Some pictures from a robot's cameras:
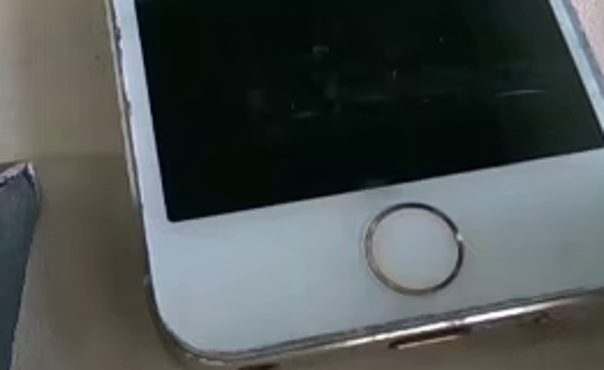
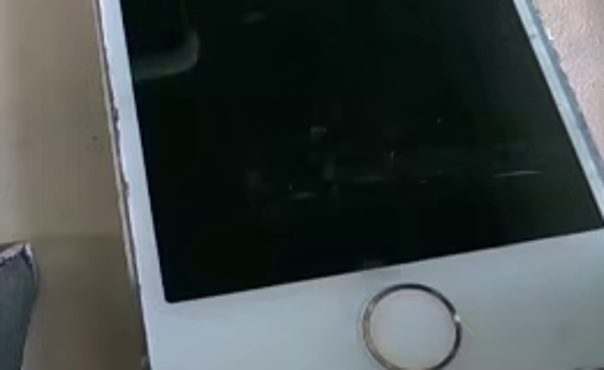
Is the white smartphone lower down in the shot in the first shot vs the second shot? no
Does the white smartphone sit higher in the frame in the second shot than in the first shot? no
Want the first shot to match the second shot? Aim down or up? up
